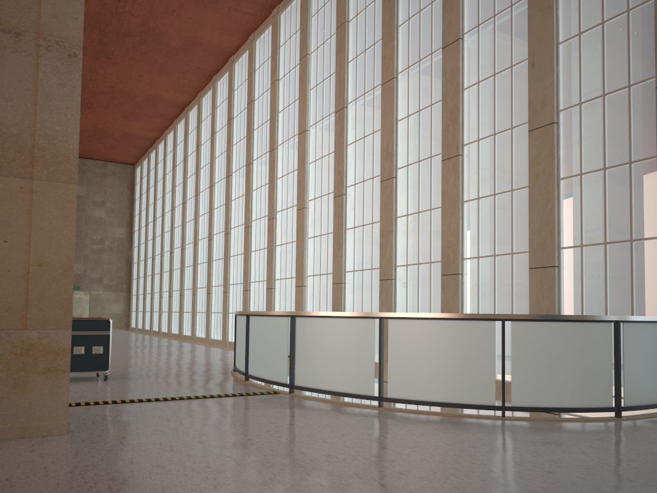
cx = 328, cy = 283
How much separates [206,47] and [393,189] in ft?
65.6

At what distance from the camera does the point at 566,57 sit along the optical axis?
13.7m

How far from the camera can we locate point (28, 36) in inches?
311

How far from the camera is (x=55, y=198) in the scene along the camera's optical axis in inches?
314

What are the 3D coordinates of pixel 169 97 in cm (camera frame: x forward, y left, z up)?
(4140, 1162, 1359)

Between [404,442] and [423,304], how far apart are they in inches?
419

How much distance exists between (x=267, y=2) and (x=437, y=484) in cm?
2829

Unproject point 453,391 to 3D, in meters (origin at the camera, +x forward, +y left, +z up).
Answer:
(9.89, -2.17, -1.88)

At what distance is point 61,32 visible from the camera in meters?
8.08

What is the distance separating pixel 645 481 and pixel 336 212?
17766 mm

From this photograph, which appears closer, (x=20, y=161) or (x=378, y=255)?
(x=20, y=161)

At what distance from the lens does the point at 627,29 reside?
1239 cm

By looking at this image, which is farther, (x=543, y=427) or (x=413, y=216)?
(x=413, y=216)

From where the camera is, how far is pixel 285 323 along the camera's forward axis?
12388 mm

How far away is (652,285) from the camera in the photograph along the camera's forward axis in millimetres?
11674

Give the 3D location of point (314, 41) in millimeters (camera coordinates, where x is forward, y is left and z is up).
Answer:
(25460, 647, 10862)

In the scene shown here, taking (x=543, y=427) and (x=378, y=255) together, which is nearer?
(x=543, y=427)

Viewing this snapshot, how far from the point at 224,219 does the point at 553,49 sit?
23931 mm

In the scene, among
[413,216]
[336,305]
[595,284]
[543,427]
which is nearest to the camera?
[543,427]

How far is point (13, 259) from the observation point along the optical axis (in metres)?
7.71

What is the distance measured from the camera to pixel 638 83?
1207 cm

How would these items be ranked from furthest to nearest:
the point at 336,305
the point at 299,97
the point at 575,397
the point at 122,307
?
the point at 122,307
the point at 299,97
the point at 336,305
the point at 575,397

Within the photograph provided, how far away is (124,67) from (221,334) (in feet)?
59.9
